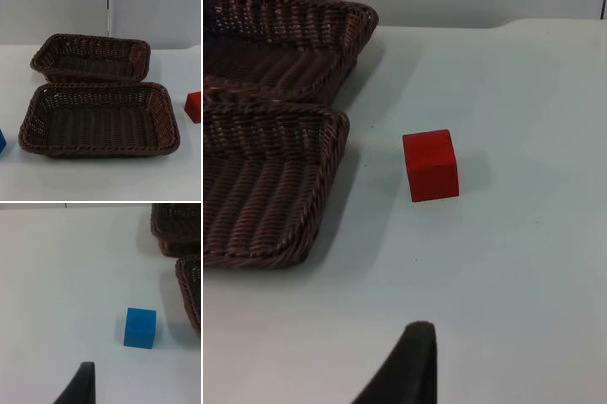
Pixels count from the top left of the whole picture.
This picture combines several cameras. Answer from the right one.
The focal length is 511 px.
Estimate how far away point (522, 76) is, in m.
0.643
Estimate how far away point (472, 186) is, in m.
0.525
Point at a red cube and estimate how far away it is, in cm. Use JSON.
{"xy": [431, 166], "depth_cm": 47.7}
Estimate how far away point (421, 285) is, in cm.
45.2
